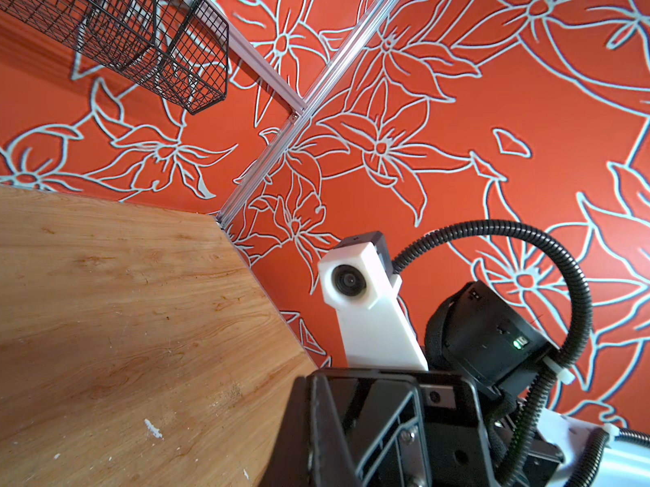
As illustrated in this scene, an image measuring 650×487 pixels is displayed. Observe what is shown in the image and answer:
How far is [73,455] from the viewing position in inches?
10.43

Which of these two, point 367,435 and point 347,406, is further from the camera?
point 347,406

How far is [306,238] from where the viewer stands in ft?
2.503

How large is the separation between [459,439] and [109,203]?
65.2 cm

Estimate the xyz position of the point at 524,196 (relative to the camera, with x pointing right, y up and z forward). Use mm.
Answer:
(395, 90, 570)

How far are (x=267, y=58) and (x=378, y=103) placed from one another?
28.4 cm

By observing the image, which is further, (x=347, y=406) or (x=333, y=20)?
(x=333, y=20)

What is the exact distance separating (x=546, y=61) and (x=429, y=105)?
21.3 centimetres

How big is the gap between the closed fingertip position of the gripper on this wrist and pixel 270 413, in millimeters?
451

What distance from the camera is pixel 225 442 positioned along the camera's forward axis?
1.264ft

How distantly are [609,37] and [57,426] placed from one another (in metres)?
0.972

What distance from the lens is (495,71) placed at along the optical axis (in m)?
0.587

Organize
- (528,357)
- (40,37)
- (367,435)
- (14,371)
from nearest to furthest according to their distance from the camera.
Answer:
(367,435)
(528,357)
(14,371)
(40,37)

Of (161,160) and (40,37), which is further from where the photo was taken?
(161,160)

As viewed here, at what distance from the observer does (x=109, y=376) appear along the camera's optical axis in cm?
33.2

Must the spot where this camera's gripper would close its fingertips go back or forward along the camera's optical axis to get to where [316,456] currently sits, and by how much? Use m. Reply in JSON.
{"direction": "back", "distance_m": 0.032}

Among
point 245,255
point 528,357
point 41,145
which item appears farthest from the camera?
point 245,255

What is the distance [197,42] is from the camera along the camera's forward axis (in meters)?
0.455

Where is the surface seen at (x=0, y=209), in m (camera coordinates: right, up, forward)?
(-0.469, 0.046, 0.361)

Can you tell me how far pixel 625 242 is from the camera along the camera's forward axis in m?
0.512

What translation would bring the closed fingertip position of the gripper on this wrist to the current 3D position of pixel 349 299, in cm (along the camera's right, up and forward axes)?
(2.1, 1.8, 6.7)

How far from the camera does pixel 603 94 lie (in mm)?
518

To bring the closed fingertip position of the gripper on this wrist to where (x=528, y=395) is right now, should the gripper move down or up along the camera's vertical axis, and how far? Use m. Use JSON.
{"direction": "down", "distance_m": 0.047}

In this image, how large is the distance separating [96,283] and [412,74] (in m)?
0.749

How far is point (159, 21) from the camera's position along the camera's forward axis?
39.5 cm

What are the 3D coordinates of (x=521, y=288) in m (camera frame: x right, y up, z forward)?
(0.389, -0.082, 0.576)

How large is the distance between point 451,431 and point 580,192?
1.926ft
